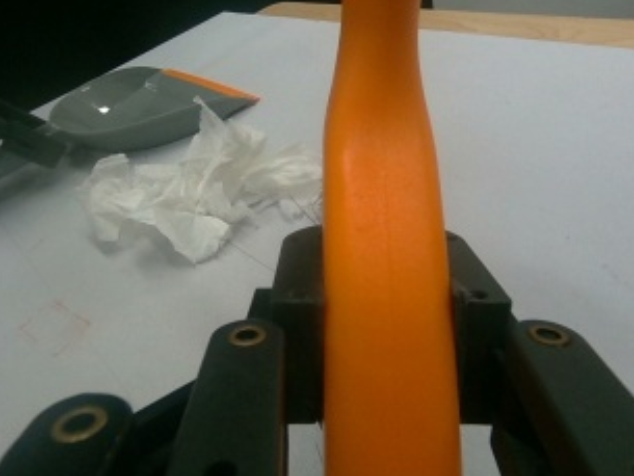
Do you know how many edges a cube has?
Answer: A cube has 12 edges.
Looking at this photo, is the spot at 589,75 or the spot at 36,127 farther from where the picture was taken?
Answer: From the camera's viewpoint, the farther of the spot at 589,75 and the spot at 36,127 is the spot at 36,127.
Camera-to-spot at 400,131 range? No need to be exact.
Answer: The range from the camera to the spot at 400,131 is 3 inches.
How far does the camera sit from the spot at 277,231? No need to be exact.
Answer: The camera is separated from the spot at 277,231 by 11 inches.
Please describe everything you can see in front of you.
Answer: My dark gripper, with brass-coloured rings at its joints, is closed around a smooth orange handle that runs up the middle of the view. Behind it to the left, a crumpled piece of white tissue lies on a white surface, next to a grey scoop with an orange edge. There are faint marks on the surface, and a strip of light wood shows at the top right.
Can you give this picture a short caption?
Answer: A robot gripper holds an orange handle over a white surface, with crumpled white tissue and a grey dustpan-like object nearby.
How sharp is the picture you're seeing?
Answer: It's a bit soft and grainy, but the main shapes are still easy to make out.
